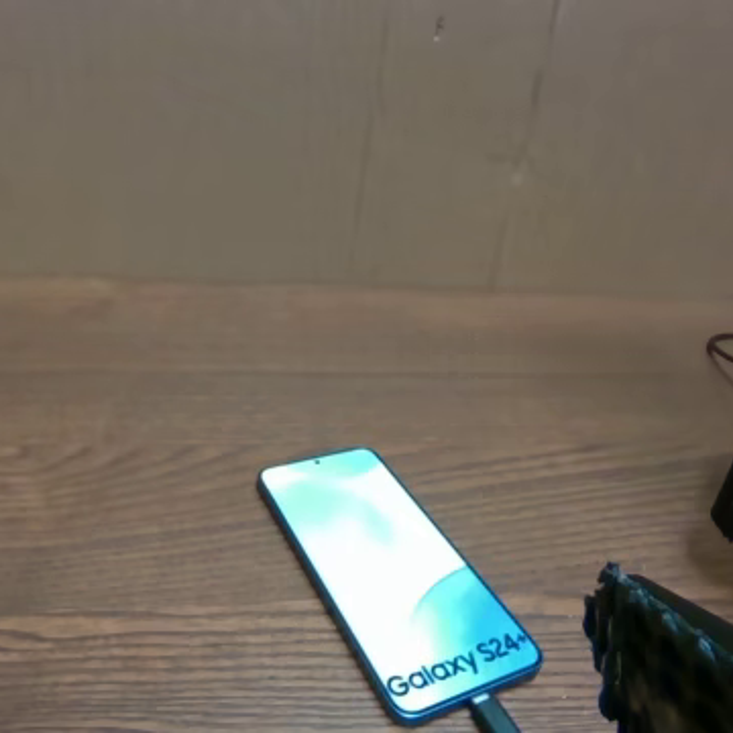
Tell me how far the end effector's fingertips are from the phone at 442,648.

The gap is 21.3 centimetres.

